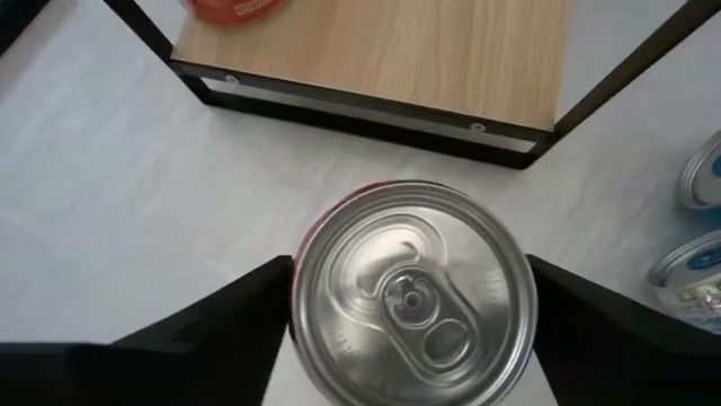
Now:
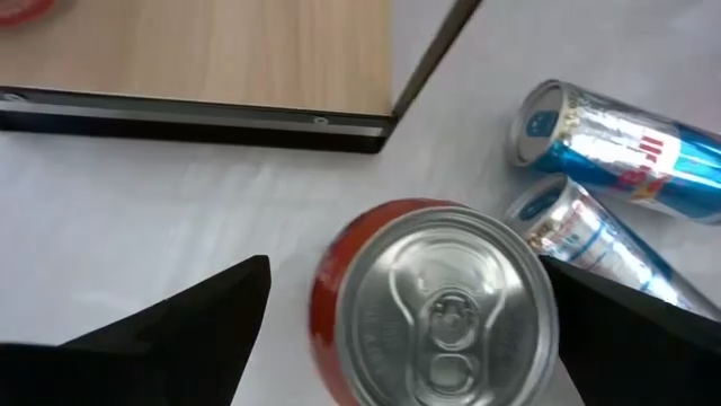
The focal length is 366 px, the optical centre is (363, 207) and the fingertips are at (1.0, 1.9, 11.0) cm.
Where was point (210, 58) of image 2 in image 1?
[386, 58]
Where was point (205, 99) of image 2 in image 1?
[376, 95]
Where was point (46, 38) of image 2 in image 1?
[263, 35]
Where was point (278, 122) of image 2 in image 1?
[436, 124]
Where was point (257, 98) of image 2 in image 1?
[422, 99]
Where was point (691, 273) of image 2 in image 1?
out of view
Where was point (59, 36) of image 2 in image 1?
[273, 32]
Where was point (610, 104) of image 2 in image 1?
out of view
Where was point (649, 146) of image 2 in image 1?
out of view
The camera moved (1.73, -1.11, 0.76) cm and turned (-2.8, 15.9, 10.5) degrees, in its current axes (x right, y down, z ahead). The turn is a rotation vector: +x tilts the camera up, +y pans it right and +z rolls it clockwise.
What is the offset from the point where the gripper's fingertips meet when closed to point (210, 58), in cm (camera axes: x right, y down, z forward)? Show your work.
In image 1: (386, 58)
Lens distortion: small
With the camera's turn undone = (386, 58) rotated by (2.8, -15.9, -10.5) degrees = (252, 39)
Parallax in x = 252 - 210 = 42 px
Pixels from centre = 252 - 363 = -111 px
Depth = (focal length × move right - pixels from centre × move ahead) / parallax = (366 × 1.73 - (-111) × 0.76) / 42 = (633.18 - (-84.36)) / 42 = 717.54 / 42 = 17.1 cm
Right of the camera ≈ -7.3 cm
Down from the camera ≈ -7.0 cm
Offset = (right, down, depth) - fingertips = (-7.3, -7.0, 17.1) - (1.0, 1.9, 11.0) = (-8.3, -8.9, 6.1) cm
If I closed now, would that point be between the fingertips? no
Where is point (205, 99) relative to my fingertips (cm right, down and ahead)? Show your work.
In image 1: (376, 95)
Lens distortion: small
With the camera's turn undone = (376, 95) rotated by (2.8, -15.9, -10.5) degrees = (249, 80)
Parallax in x = 249 - 205 = 44 px
Pixels from centre = 249 - 363 = -114 px
Depth = (focal length × move right - pixels from centre × move ahead) / parallax = (366 × 1.73 - (-114) × 0.76) / 44 = (633.18 - (-86.64)) / 44 = 719.82 / 44 = 16.4 cm
Right of the camera = (x - centre x) × depth / focal length = (205 - 363) × 16.4 / 366 = -7.1 cm
Down from the camera = (y - centre y) × depth / focal length = (99 - 207) × 16.4 / 366 = -4.8 cm
Offset = (right, down, depth) - fingertips = (-7.1, -4.8, 16.4) - (1.0, 1.9, 11.0) = (-8.1, -6.7, 5.4) cm
If I closed now, would that point be between the fingertips? no
